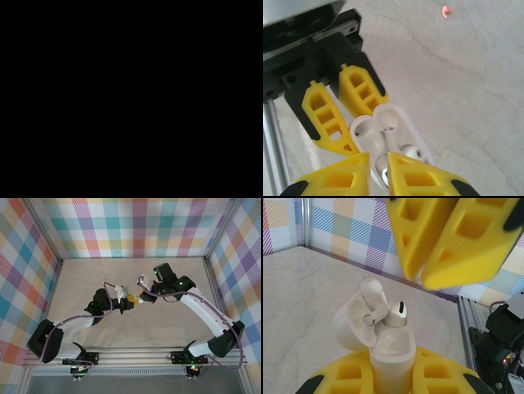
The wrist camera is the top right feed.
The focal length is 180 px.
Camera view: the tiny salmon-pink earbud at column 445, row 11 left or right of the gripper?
right
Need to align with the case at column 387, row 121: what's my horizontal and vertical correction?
right 0.6 cm and up 0.2 cm
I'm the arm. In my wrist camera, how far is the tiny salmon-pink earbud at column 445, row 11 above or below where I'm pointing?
up 6.3 cm
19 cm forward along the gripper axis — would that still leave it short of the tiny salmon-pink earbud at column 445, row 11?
yes
